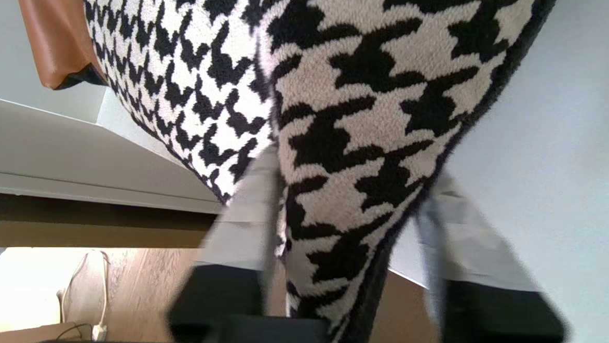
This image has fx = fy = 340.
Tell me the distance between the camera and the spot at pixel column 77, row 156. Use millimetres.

447 millimeters

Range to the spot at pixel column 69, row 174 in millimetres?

447 millimeters

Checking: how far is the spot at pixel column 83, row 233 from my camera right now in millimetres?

590 millimeters

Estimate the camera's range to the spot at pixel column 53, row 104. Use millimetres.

406 millimeters

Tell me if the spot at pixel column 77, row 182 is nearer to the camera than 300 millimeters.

no

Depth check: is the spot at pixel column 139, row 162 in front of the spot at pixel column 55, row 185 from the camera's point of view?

no

